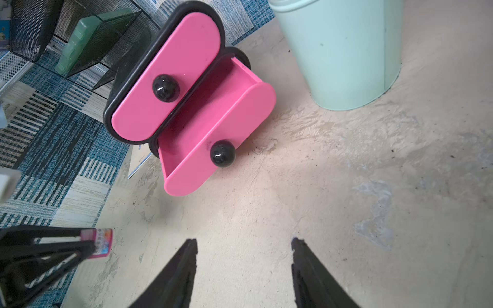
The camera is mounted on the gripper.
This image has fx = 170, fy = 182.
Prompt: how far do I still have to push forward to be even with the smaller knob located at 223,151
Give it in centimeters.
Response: 11.3

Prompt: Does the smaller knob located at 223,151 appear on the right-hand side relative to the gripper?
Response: No

